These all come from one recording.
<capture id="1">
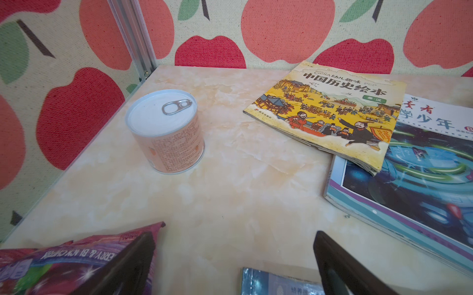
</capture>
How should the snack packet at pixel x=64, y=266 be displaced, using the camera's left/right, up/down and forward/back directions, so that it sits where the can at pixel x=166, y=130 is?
55 mm to the right; 93 mm up; 42 mm forward

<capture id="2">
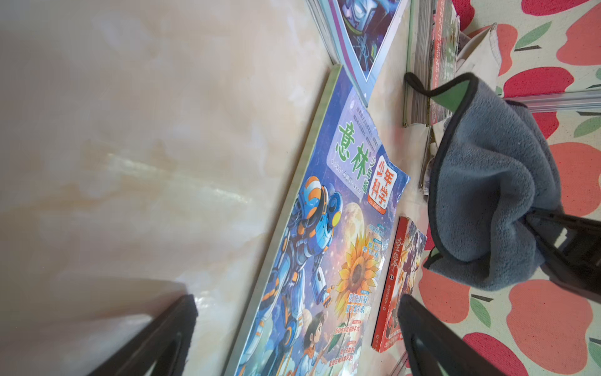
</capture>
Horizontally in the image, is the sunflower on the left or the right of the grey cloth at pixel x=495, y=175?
Left

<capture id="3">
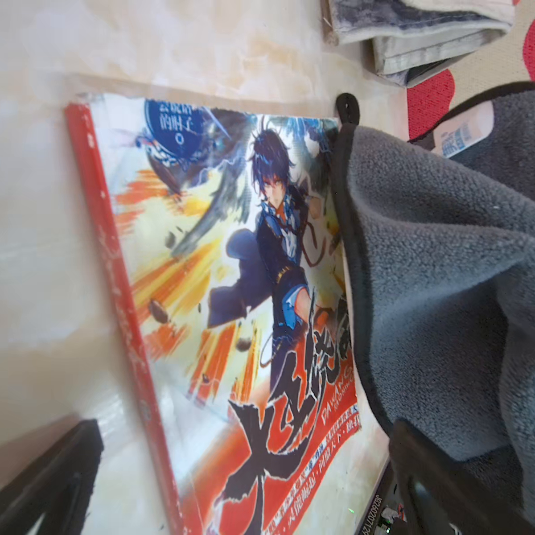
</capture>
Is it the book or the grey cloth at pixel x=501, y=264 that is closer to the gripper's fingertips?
The book

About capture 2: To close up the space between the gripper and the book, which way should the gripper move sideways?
Right

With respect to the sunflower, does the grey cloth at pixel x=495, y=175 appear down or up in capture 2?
Up

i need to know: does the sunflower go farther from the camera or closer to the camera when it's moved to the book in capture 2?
Farther

